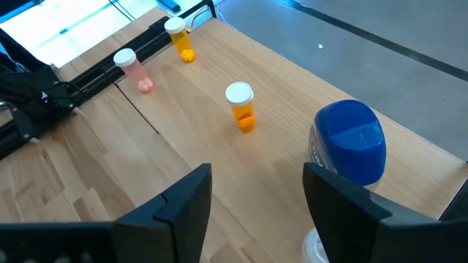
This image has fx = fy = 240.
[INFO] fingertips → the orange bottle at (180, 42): 27.4 centimetres.
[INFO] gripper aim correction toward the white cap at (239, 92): Left 1.0 centimetres / up 1.1 centimetres.
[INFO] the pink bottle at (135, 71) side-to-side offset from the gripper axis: Left 14.5 centimetres.
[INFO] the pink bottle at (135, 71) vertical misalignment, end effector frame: Up 2.2 centimetres.
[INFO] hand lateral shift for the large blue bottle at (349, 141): Right 6.5 centimetres.
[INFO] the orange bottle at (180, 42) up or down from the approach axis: Up.
